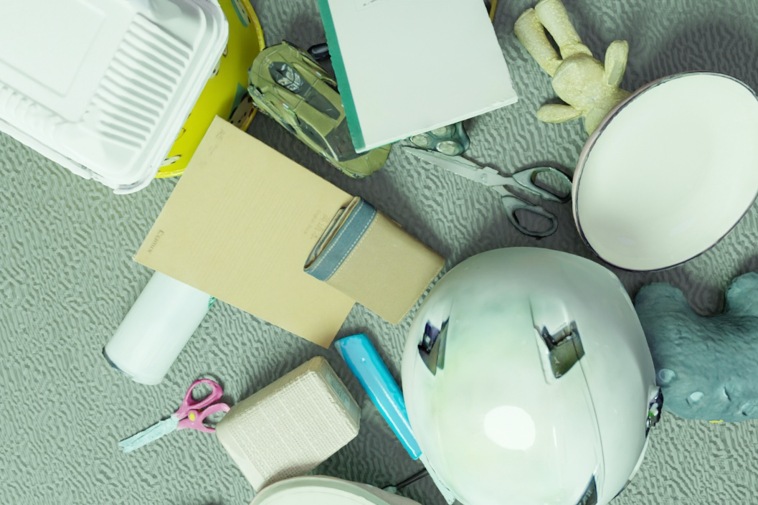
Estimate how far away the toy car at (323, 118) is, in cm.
62.8
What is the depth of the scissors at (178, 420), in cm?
69.4
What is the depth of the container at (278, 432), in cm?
64.9
